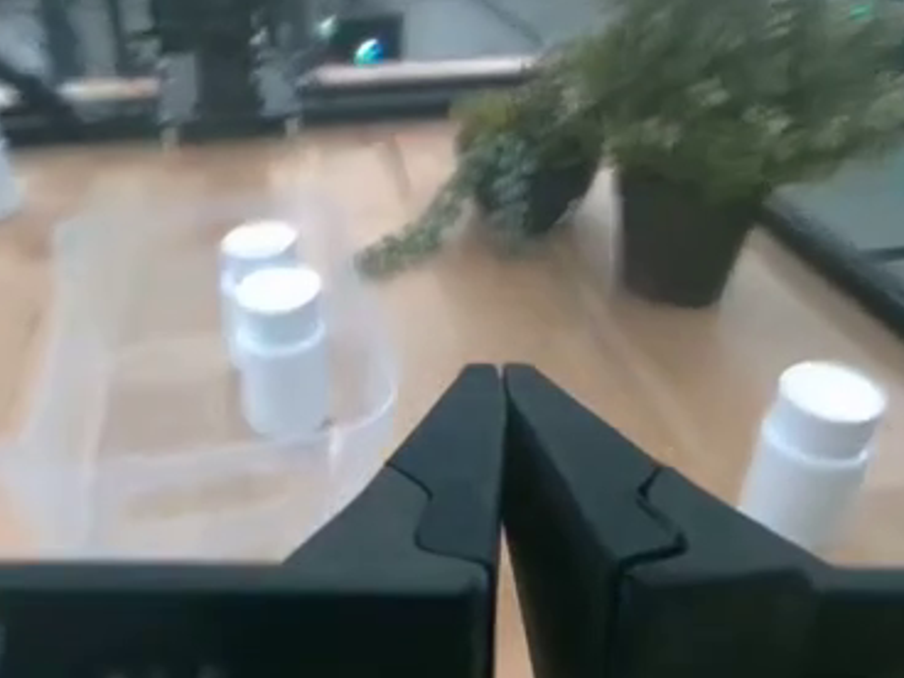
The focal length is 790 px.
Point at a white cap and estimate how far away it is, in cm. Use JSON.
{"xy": [829, 406], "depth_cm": 28.3}
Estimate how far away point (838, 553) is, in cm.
31.0
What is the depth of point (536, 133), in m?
0.49
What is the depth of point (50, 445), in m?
0.36
